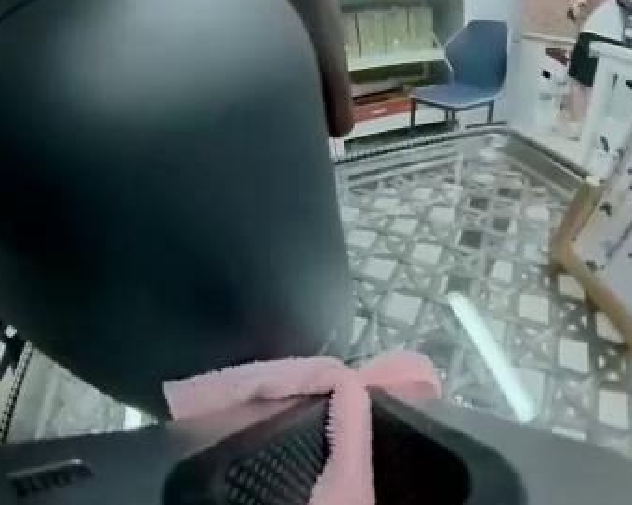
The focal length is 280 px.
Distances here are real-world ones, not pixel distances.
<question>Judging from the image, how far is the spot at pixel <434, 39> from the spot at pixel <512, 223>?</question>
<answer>Around 214.4 cm.</answer>
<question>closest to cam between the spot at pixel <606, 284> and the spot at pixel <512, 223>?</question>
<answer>Looks like the spot at pixel <606, 284>.</answer>
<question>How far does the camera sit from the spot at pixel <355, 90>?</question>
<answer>The spot at pixel <355, 90> sits about 205.7 cm away.</answer>
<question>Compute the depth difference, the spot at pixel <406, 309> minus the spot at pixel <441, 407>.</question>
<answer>About 11.0 cm further away.</answer>
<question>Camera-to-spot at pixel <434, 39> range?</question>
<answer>It's about 160.9 cm away.</answer>
